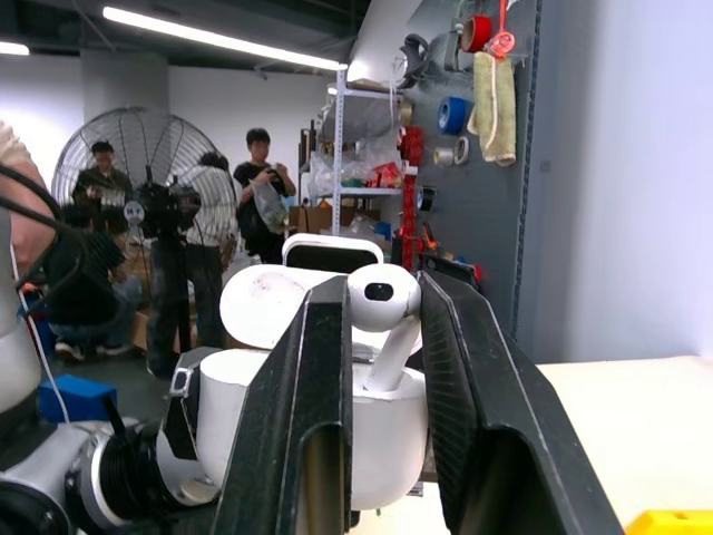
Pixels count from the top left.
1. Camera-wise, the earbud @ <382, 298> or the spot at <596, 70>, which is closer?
It looks like the earbud @ <382, 298> is nearer.
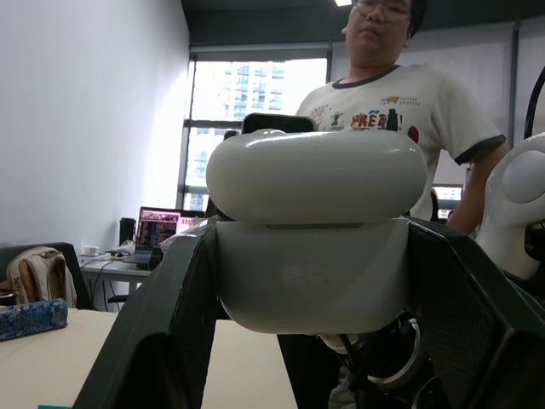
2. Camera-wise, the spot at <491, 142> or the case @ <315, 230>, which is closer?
It looks like the case @ <315, 230> is nearer.
